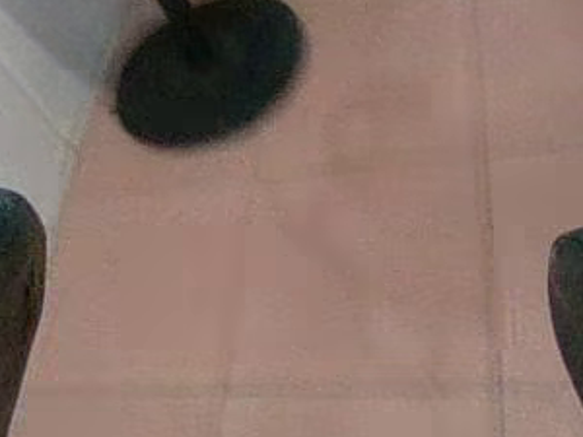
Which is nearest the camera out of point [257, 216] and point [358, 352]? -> point [358, 352]
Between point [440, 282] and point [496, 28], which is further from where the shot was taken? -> point [496, 28]
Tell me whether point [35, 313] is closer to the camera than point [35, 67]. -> yes
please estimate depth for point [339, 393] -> about 33.4 inches
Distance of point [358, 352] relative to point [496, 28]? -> about 18.4 inches
